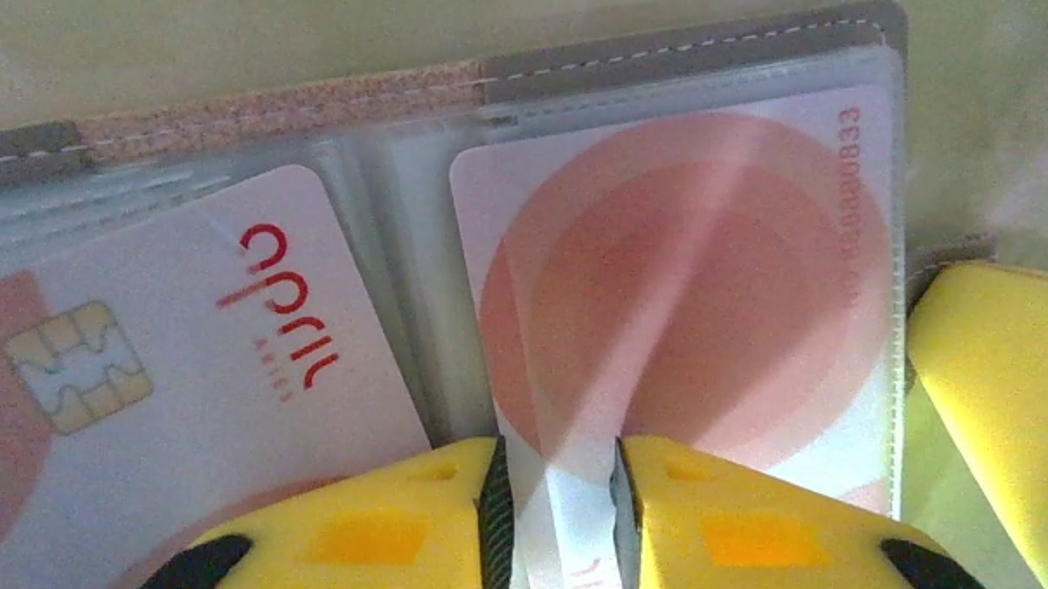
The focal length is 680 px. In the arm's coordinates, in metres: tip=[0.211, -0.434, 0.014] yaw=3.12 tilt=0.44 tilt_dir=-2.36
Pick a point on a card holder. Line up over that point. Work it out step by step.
Card holder: pixel (383, 135)
Spot straight below the gripper: (562, 427)
Gap right in the picture ≈ -0.023 m
Gap up in the picture ≈ 0.042 m
Picture right, in the arm's axes = (cos(yaw), sin(yaw)) = (cos(3.12), sin(3.12)) = (-1.000, 0.022)
Picture up, in the arm's axes = (-sin(yaw), cos(yaw)) = (-0.022, -1.000)
Move = gap right * picture right + gap up * picture up = -0.023 * (-1.000, 0.022) + 0.042 * (-0.022, -1.000) = (0.022, -0.043) m
Goal = tip + move = (0.211, -0.434) + (0.022, -0.043) = (0.233, -0.477) m
Distance to move = sqrt(0.022^2 + (-0.043)^2) = 0.048 m
Lined up before moving (within 0.02 m)? 0.048 >= 0.02, so no
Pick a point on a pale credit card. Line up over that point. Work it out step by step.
Pale credit card: pixel (198, 369)
Spot straight below the gripper: (562, 427)
Gap right in the picture ≈ -0.043 m
Gap up in the picture ≈ 0.018 m
Picture right, in the arm's axes = (cos(yaw), sin(yaw)) = (cos(3.12), sin(3.12)) = (-1.000, 0.022)
Picture up, in the arm's axes = (-sin(yaw), cos(yaw)) = (-0.022, -1.000)
Move = gap right * picture right + gap up * picture up = -0.043 * (-1.000, 0.022) + 0.018 * (-0.022, -1.000) = (0.043, -0.019) m
Goal = tip + move = (0.211, -0.434) + (0.043, -0.019) = (0.254, -0.453) m
Distance to move = sqrt(0.043^2 + (-0.019)^2) = 0.047 m
Lined up before moving (within 0.02 m)? 0.047 >= 0.02, so no
